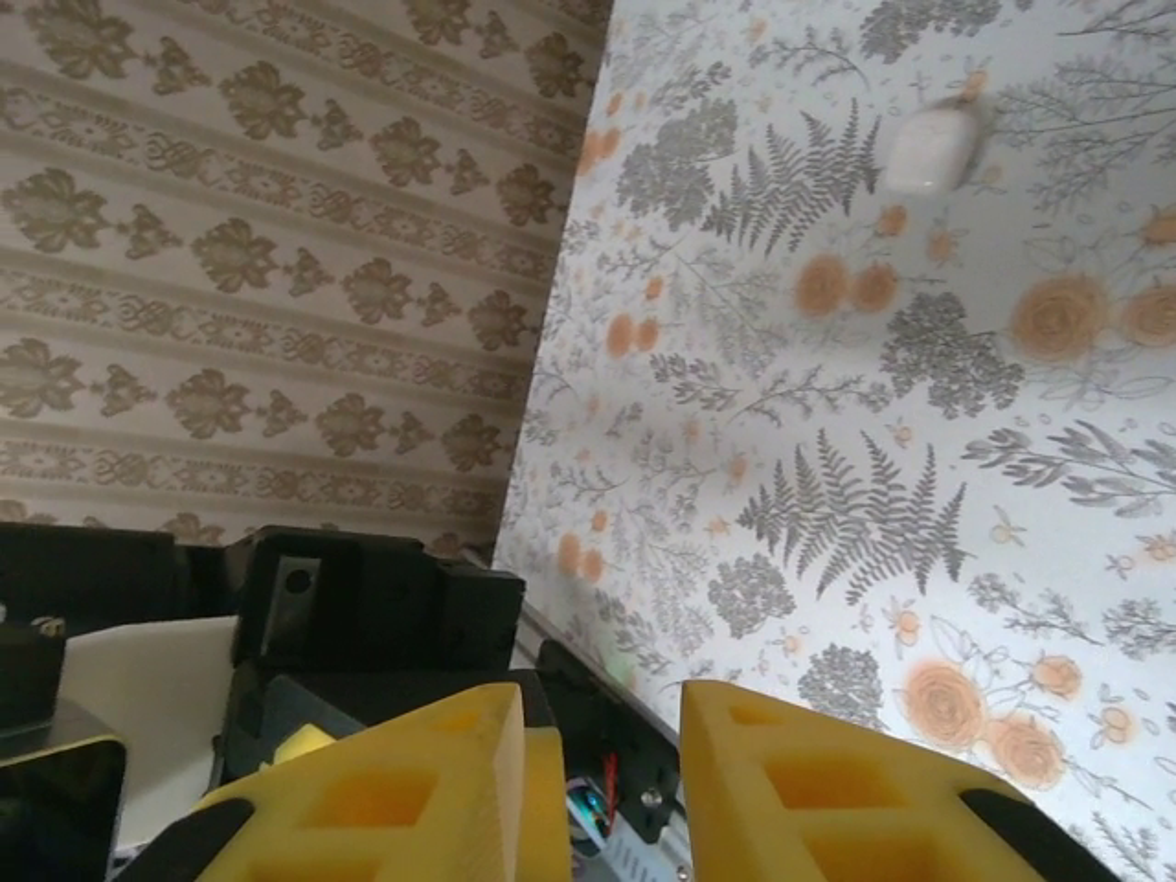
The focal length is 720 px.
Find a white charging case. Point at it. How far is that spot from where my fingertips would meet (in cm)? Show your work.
Where the fingertips would meet: pixel (602, 713), depth ~ 9.3 cm
White charging case: pixel (925, 151), depth ~ 38.1 cm
Ahead = object depth - fingertip depth = 38.1 - 9.3 = 28.8 cm
Right of the fingertips ~ 17.6 cm
Down from the fingertips ~ -19.0 cm
Distance = sqrt(ahead**2 + right**2 + down**2) = sqrt(28.8**2 + 17.6**2 + (-19.0)**2) = 38.7 cm
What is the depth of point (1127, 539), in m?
0.299
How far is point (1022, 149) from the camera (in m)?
0.357
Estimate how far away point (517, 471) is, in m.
0.762
